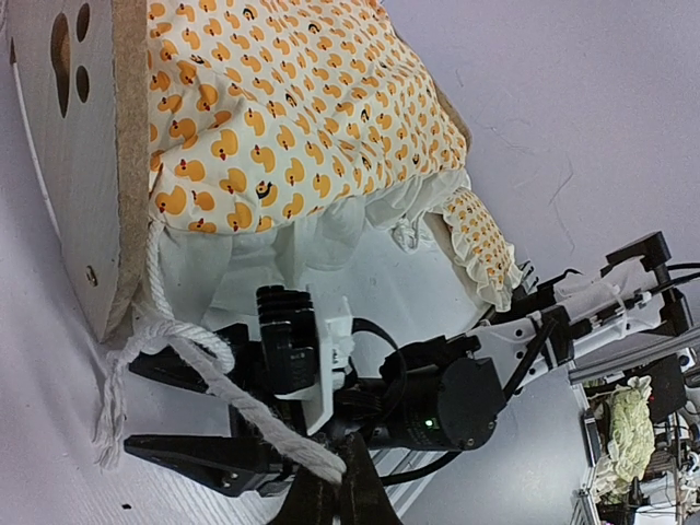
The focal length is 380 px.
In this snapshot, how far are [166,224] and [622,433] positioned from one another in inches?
61.96

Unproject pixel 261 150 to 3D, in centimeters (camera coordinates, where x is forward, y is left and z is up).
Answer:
(20.1, 4.4, 6.0)

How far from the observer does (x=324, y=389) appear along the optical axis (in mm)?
170

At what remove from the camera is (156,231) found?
17.3cm

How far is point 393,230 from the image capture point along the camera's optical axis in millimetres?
527

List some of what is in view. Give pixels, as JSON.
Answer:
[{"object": "white rope", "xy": [164, 328]}]

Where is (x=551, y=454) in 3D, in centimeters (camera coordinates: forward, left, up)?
(57.2, -40.6, -38.0)

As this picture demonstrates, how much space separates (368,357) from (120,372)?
258mm

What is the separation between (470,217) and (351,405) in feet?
1.548

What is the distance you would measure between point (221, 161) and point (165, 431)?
205mm

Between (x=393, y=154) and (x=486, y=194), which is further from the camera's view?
(x=486, y=194)

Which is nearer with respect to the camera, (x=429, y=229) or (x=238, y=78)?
(x=238, y=78)

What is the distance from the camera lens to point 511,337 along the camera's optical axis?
0.270 metres

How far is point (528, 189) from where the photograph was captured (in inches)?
29.30

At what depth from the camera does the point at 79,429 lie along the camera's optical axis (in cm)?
20.1

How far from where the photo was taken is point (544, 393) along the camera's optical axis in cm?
63.2

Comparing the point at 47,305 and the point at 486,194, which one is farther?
the point at 486,194

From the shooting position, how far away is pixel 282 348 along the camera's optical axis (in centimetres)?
16.0
